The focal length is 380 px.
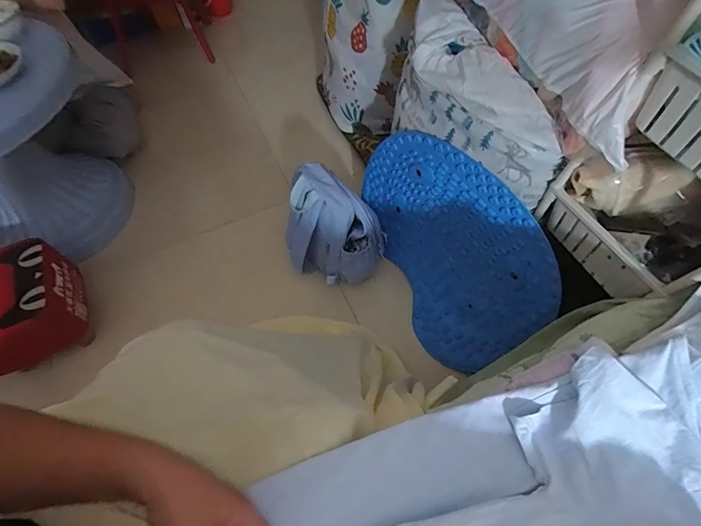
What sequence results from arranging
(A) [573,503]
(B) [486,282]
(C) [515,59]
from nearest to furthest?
(A) [573,503] < (C) [515,59] < (B) [486,282]

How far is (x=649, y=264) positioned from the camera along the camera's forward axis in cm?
64.7

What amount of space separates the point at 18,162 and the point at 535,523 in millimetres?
1497

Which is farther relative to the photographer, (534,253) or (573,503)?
(534,253)

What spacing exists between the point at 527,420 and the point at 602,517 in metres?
0.115

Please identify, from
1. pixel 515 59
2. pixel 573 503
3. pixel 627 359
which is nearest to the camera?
pixel 573 503

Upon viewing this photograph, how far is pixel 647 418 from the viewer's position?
0.423 meters

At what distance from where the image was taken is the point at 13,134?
0.823 meters

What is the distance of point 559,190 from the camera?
704mm

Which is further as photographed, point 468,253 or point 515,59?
point 468,253

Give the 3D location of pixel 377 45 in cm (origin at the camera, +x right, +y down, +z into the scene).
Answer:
(7.8, -62.0, 108.8)

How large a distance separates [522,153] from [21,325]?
1.108m

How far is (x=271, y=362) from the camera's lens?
55.9 centimetres

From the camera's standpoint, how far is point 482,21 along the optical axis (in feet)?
2.430

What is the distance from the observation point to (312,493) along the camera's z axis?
409 millimetres

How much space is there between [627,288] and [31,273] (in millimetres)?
1300

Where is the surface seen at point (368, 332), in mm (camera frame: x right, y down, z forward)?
(51, 195, 1064)

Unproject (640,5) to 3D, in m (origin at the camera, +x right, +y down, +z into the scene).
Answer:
(0.384, -0.340, 0.506)

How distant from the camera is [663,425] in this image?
0.419 metres

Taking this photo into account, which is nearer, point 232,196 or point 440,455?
point 440,455

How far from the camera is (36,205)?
3.722 feet

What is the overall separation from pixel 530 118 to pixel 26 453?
77.5cm

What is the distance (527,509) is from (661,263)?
47.6 cm
